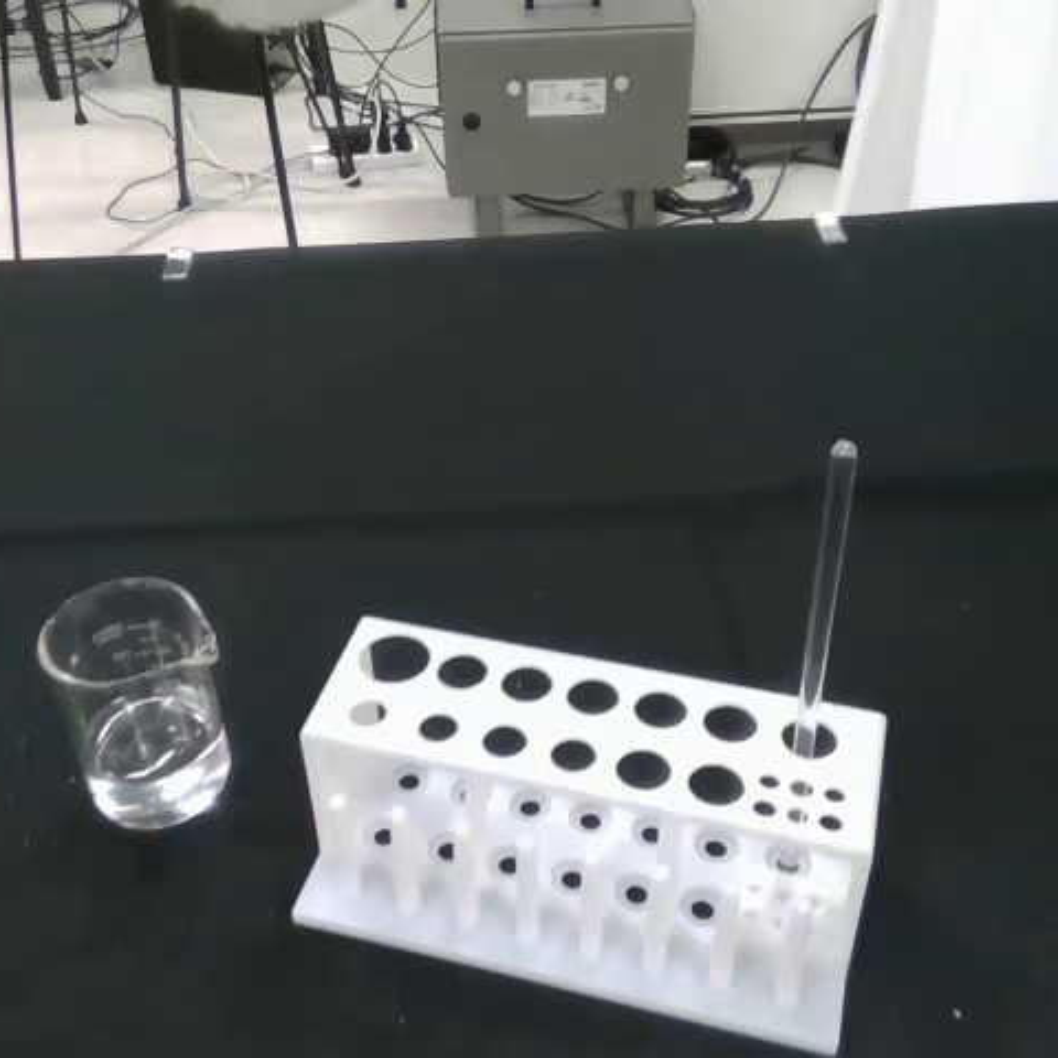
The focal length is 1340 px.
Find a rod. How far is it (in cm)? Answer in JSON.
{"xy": [823, 596], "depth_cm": 46.0}
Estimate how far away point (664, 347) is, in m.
0.918
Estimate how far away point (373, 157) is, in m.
2.908
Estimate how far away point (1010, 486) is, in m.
0.793
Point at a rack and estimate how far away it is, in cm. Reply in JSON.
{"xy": [587, 849], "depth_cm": 54.7}
